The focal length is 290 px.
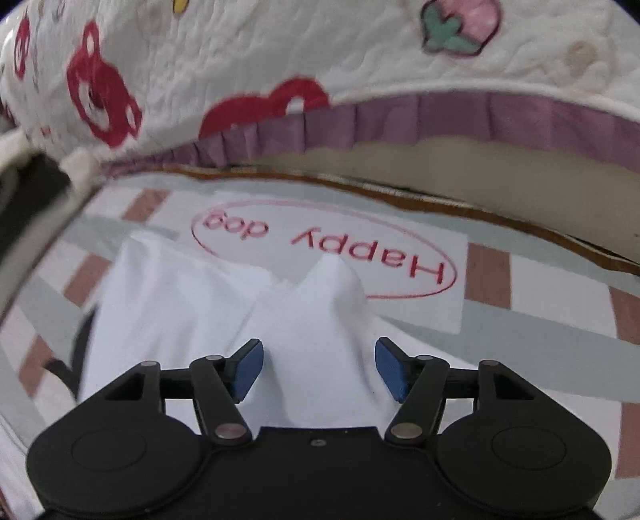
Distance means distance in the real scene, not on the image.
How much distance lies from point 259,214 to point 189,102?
179mm

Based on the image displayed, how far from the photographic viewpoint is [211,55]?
24.5 centimetres

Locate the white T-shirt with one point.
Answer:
[304,332]

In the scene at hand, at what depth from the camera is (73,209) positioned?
378 millimetres

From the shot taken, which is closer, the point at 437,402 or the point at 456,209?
the point at 437,402

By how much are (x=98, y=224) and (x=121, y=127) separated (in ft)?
0.587

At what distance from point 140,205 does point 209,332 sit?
29.1 cm

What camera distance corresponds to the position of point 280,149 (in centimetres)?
32.1

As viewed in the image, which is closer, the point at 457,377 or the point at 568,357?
the point at 457,377

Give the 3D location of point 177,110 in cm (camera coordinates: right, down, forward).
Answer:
(-18.3, -21.9, 31.8)

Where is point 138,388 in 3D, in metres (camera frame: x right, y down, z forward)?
(-0.052, 0.032, 0.072)

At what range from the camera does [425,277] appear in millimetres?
242

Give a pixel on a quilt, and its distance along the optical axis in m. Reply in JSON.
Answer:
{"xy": [280, 48], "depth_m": 0.221}

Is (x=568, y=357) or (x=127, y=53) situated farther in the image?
(x=127, y=53)

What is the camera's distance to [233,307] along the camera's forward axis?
19.2 cm

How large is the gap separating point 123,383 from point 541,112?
30.0 centimetres

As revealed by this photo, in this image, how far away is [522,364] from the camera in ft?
0.600

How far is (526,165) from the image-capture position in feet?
0.687

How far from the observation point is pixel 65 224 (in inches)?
14.65
